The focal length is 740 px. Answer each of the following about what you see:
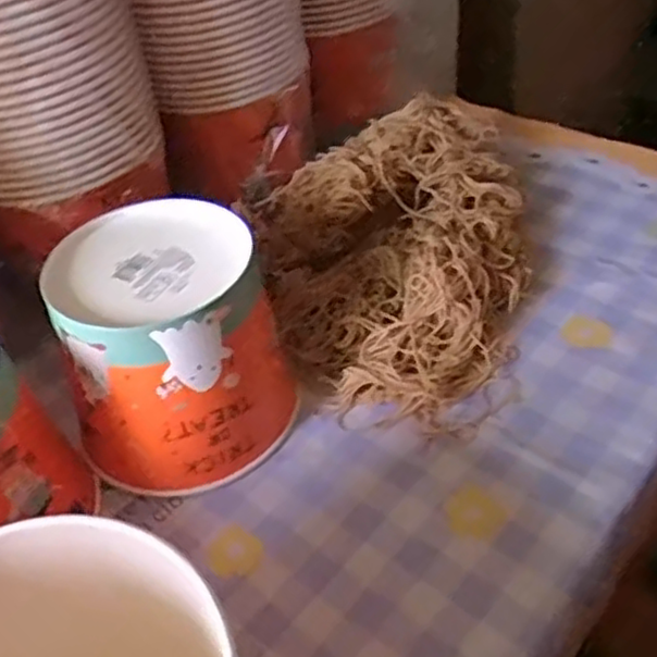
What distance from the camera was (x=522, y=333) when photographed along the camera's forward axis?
22.63 inches

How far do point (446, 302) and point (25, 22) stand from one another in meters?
0.33

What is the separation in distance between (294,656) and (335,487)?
0.352 feet

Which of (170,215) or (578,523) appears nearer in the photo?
(578,523)

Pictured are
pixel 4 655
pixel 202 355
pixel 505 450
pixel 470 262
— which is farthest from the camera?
pixel 470 262

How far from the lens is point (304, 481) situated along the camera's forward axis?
0.49 metres

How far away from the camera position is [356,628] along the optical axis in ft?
1.38

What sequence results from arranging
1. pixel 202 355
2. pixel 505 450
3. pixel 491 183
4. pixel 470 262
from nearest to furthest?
1. pixel 202 355
2. pixel 505 450
3. pixel 470 262
4. pixel 491 183

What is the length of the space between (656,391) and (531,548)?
164 millimetres

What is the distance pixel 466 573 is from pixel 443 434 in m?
0.10

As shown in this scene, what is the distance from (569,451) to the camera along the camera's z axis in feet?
1.59

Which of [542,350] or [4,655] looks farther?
[542,350]

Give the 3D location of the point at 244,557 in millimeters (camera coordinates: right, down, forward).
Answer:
(-51, 138, 450)

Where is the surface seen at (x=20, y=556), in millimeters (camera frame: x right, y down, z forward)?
(-135, 100, 328)

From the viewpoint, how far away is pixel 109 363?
0.43 meters

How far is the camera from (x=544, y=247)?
0.63 metres

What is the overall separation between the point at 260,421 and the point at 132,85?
10.32 inches

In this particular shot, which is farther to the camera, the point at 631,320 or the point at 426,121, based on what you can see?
the point at 426,121

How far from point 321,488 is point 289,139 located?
317 millimetres

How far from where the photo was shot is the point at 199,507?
488mm

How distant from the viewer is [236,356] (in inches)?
18.47

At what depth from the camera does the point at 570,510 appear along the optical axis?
1.491ft

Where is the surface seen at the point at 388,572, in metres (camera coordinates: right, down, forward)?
(0.035, 0.143, 0.439)
